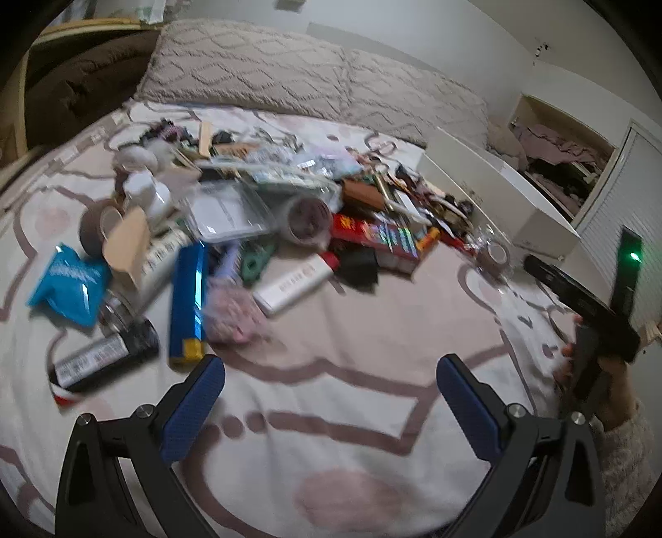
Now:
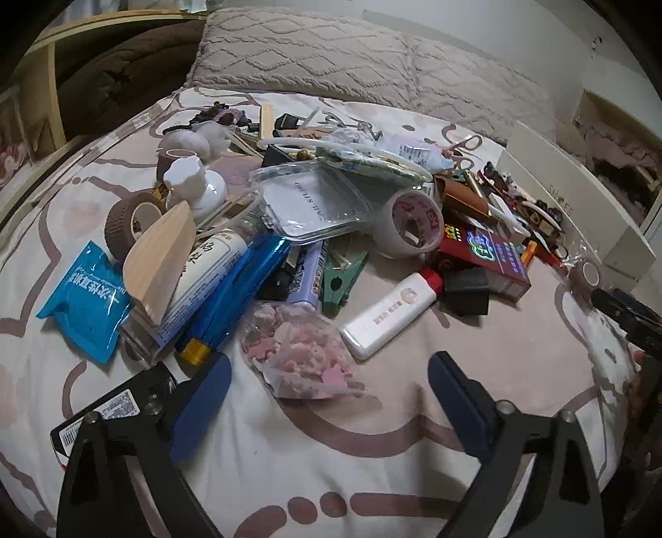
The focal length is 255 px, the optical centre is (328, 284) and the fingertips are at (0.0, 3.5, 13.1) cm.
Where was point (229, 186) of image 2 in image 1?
[172, 195]
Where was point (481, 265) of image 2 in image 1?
[373, 247]
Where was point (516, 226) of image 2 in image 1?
[415, 217]
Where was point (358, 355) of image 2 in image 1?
[267, 312]
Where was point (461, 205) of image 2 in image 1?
[361, 202]
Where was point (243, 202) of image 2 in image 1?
[181, 209]
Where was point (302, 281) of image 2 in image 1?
[226, 262]
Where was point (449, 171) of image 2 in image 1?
[358, 175]
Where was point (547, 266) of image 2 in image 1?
[451, 249]
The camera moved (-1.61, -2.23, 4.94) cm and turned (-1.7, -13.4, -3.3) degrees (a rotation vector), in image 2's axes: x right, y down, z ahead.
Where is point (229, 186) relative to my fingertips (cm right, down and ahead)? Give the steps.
In image 1: (172, 195)
Lens distortion: too large to triangulate
Estimated depth ~ 16.7 cm
Right of the camera ~ -7.3 cm
Down from the camera ~ -7.2 cm
Offset = (right, down, depth) - fingertips = (-7.3, -7.2, 16.7) - (0.0, 3.5, 13.1) = (-7.3, -10.7, 3.6) cm
Would the fingertips close on that exact spot? no
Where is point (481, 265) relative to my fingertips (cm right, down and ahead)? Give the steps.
In image 1: (373, 247)
Lens distortion: too large to triangulate
Estimated depth ~ 15.1 cm
Right of the camera ~ 10.4 cm
Down from the camera ~ -1.3 cm
Offset = (right, down, depth) - fingertips = (10.4, -1.3, 15.1) - (0.0, 3.5, 13.1) = (10.4, -4.8, 2.0) cm
Would the fingertips close on that exact spot? no
